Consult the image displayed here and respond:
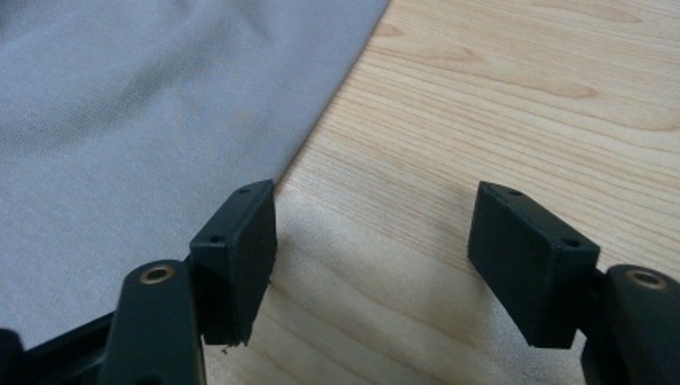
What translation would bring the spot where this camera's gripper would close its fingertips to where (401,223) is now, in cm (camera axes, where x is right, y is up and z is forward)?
(1.1, -0.4, 0.1)

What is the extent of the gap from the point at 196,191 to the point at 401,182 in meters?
0.070

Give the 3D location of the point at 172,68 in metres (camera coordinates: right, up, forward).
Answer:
(-0.070, 0.052, 0.145)

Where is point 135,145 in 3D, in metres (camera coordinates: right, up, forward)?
(-0.075, 0.017, 0.128)

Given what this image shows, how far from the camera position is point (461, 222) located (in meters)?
0.113

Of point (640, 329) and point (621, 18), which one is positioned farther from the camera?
point (621, 18)

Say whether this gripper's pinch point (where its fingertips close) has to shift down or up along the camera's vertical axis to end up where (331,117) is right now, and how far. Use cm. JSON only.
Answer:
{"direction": "up", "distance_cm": 3.5}

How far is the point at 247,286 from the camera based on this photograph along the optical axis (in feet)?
0.234

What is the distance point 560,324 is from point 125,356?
0.073m

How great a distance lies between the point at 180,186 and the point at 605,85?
17.0cm

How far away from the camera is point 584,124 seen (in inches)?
5.20

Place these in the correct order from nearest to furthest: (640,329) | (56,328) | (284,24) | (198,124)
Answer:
(640,329) → (56,328) → (198,124) → (284,24)

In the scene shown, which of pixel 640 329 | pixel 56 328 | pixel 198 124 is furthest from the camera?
pixel 198 124

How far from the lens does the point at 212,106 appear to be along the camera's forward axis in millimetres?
137

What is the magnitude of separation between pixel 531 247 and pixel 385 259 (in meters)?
0.047

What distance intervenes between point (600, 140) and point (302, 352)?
5.05 inches

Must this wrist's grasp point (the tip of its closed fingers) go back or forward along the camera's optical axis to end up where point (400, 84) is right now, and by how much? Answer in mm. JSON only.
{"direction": "forward", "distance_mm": 31}

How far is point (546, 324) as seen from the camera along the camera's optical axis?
0.213 feet

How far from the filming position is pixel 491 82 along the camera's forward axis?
143 millimetres

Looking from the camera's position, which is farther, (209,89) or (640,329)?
(209,89)

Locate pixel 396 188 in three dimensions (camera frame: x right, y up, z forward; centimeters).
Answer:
(2.0, 0.1, 11.9)

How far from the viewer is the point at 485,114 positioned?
135 mm

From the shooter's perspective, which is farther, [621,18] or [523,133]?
[621,18]

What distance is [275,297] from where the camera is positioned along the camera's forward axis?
102 millimetres

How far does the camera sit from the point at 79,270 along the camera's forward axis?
0.105 meters

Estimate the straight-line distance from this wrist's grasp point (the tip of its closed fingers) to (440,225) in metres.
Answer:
0.024

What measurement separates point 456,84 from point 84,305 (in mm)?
150
